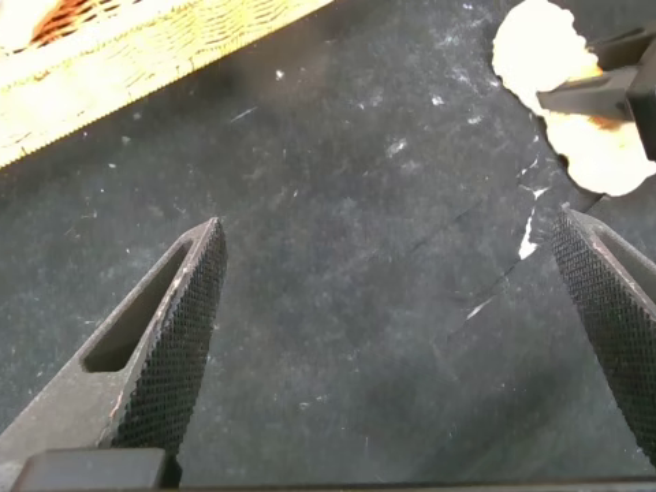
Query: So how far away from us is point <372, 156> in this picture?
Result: About 288 millimetres.
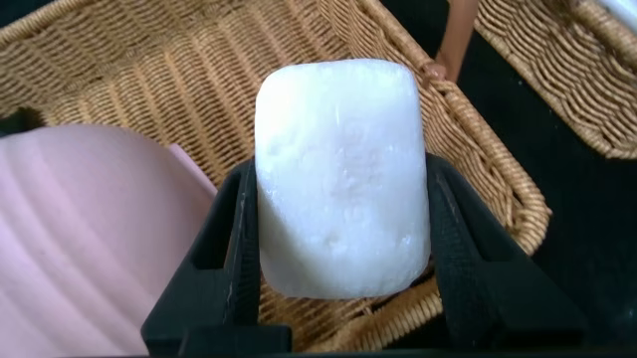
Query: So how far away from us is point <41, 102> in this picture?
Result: About 281 millimetres.
